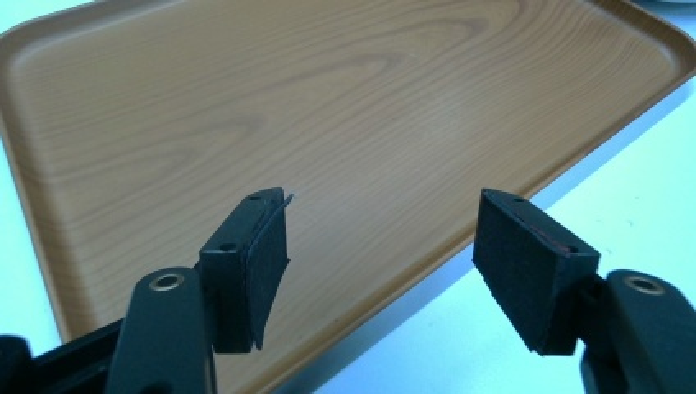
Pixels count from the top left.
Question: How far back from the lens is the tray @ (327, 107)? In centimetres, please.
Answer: 21 cm.

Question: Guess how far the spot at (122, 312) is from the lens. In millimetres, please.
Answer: 147 mm.

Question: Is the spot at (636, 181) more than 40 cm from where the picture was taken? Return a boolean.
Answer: False

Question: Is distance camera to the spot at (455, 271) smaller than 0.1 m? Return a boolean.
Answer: False

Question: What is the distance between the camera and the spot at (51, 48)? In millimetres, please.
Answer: 229 mm.

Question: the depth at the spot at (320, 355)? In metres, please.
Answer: 0.14 m.

